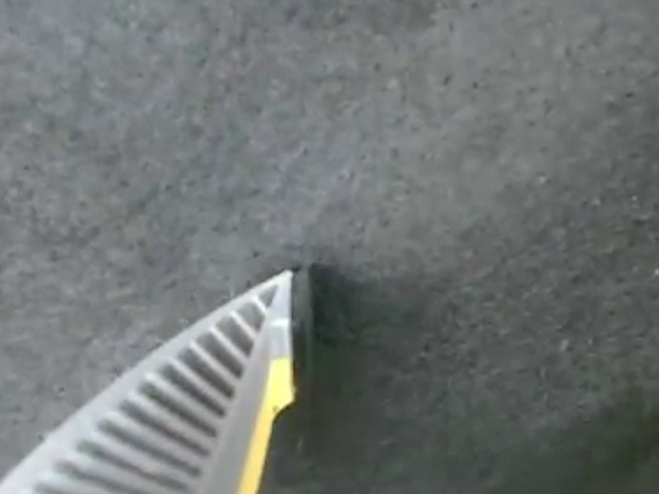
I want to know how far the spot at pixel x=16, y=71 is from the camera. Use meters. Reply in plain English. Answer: The spot at pixel x=16, y=71 sits about 0.113 m away.
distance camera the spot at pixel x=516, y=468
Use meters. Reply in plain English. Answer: Looks like 0.141 m.
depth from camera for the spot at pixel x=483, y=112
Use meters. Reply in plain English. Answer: It's about 0.116 m away.
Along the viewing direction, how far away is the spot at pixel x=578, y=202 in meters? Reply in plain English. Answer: Somewhere near 0.122 m.
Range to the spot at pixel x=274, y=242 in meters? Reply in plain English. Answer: The camera is 0.124 m from the spot at pixel x=274, y=242.
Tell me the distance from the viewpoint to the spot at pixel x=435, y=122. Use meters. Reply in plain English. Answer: I'd estimate 0.117 m.
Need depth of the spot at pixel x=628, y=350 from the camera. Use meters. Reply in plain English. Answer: About 0.132 m from the camera.
